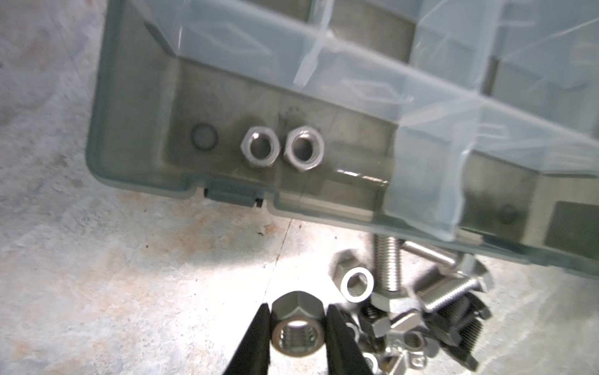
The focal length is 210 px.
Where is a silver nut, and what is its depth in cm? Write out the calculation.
Position in the image: (306, 133)
Edge pixels: (284, 156), (323, 140)
Size in the image = sqrt((323 - 284)**2 + (156 - 140)**2) = 42 px
Physical size ~ 2.5 cm
Depth = focal length * physical size / size in the image = 210 * 2.5 / 42 = 12.5 cm
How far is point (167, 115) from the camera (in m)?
0.12
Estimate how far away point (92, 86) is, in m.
0.11
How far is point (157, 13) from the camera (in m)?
0.08
